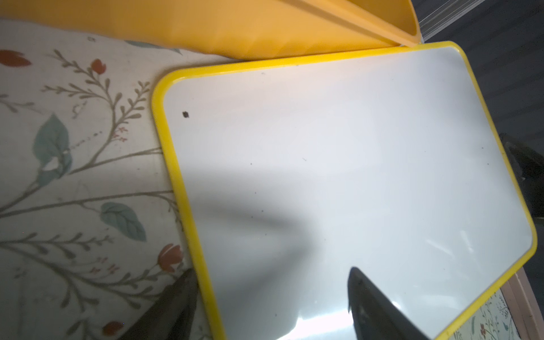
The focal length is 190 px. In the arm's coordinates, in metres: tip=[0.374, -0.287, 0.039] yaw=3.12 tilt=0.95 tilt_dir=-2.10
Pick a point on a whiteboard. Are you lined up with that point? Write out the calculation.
Whiteboard: at (340, 161)
Going straight down, the gripper lands at: (255, 273)
Offset right in the image: about 0.048 m
Offset up in the image: about 0.064 m
Image right, in the arm's axes = (cos(yaw), sin(yaw)) = (cos(3.12), sin(3.12)) = (-1.000, 0.022)
Image up, in the arm's axes = (-sin(yaw), cos(yaw)) = (-0.022, -1.000)
Move = offset right * image right + offset up * image up = 0.048 * (-1.000, 0.022) + 0.064 * (-0.022, -1.000) = (-0.049, -0.063) m
Goal = tip + move = (0.374, -0.287) + (-0.049, -0.063) = (0.325, -0.350) m
Length of the move = sqrt((-0.049)^2 + (-0.063)^2) = 0.080 m
Lined up (within 0.02 m)? 0.080 >= 0.02, so no
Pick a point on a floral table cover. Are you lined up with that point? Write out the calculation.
Floral table cover: at (93, 247)
Going straight down, the gripper lands at: (255, 273)
Offset right in the image: about -0.074 m
Offset up in the image: about 0.014 m
Image right, in the arm's axes = (cos(yaw), sin(yaw)) = (cos(3.12), sin(3.12)) = (-1.000, 0.022)
Image up, in the arm's axes = (-sin(yaw), cos(yaw)) = (-0.022, -1.000)
Move = offset right * image right + offset up * image up = -0.074 * (-1.000, 0.022) + 0.014 * (-0.022, -1.000) = (0.074, -0.016) m
Goal = tip + move = (0.374, -0.287) + (0.074, -0.016) = (0.448, -0.303) m
Length of the move = sqrt(0.074^2 + (-0.016)^2) = 0.076 m
Lined up (within 0.02 m)? 0.076 >= 0.02, so no
